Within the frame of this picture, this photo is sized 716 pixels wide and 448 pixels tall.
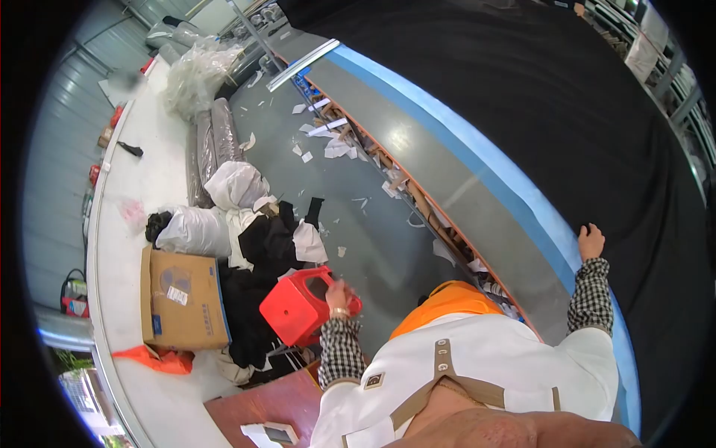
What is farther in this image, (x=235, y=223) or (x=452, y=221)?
(x=235, y=223)

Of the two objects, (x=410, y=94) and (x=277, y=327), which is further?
(x=277, y=327)

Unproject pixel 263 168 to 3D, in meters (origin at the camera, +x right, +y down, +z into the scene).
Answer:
(-1.000, -0.477, 1.854)

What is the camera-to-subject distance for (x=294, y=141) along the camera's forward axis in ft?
5.865

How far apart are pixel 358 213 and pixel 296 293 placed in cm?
68.7

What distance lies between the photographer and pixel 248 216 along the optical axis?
148.4 centimetres

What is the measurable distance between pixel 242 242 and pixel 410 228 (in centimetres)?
119.2

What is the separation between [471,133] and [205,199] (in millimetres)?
2171

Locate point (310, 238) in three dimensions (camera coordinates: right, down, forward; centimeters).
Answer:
(-42.0, 11.7, 146.8)

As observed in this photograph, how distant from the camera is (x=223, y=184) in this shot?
1433 millimetres

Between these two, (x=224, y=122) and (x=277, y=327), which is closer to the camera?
(x=277, y=327)

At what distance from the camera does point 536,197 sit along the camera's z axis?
1.741 feet

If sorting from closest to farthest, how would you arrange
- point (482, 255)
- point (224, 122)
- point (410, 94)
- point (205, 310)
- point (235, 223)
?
point (482, 255), point (410, 94), point (205, 310), point (235, 223), point (224, 122)

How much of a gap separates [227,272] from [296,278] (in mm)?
639

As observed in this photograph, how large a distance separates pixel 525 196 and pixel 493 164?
0.131 metres

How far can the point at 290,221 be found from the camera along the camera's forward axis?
4.830 feet

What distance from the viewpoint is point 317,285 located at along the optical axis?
1.307 m

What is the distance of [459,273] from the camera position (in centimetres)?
128.3

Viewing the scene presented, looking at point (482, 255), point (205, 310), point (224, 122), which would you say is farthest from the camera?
point (224, 122)

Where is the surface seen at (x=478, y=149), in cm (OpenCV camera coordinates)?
(30.6, -20.9, 60.2)

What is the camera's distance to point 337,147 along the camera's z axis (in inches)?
65.11

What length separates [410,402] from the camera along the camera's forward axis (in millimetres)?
173

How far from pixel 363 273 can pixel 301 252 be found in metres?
0.416
